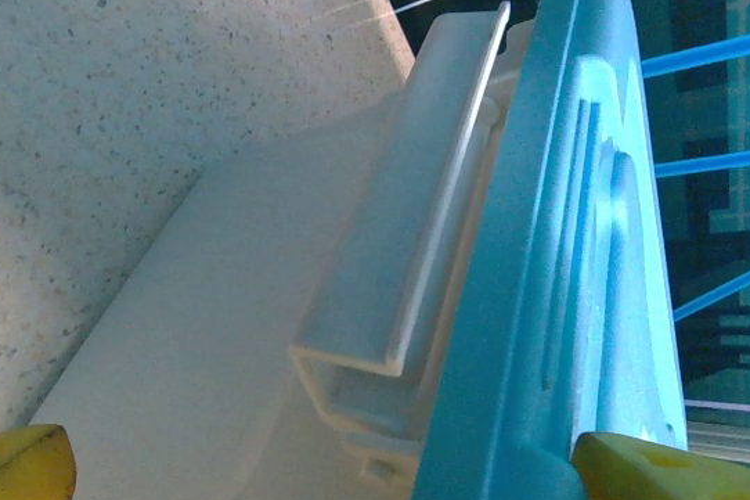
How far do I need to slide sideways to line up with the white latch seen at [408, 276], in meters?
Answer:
0.017 m to the right, more or less.
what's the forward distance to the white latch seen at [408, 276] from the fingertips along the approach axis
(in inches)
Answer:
Around 1.0 in forward.
